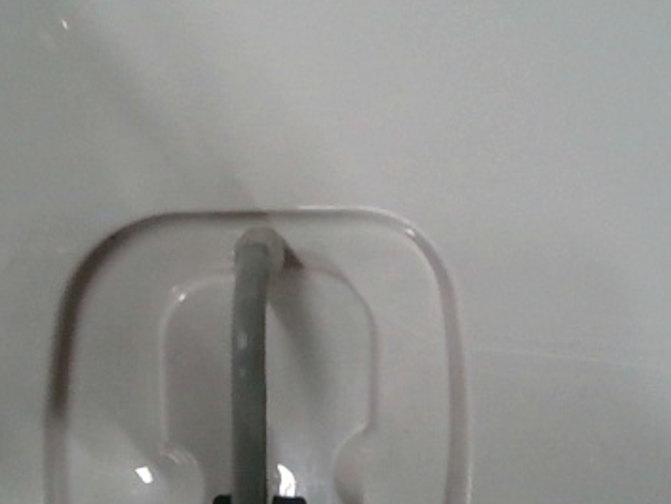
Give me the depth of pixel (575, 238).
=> 17.6cm.
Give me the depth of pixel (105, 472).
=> 16.2cm.
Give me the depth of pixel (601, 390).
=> 18.1cm.
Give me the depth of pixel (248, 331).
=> 14.0cm.
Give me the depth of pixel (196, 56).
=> 15.6cm.
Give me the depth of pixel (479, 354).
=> 17.4cm.
